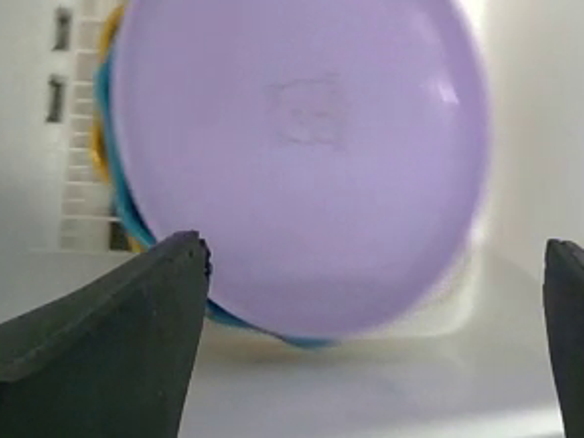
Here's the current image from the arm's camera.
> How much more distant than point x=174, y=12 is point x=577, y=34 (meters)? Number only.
0.091
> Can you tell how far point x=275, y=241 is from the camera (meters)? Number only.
0.350
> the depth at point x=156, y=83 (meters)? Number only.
0.318
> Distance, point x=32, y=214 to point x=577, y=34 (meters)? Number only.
0.295
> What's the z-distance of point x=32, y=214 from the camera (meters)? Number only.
0.350
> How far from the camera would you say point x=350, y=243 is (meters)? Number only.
0.367
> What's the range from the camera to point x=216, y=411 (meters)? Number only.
0.279
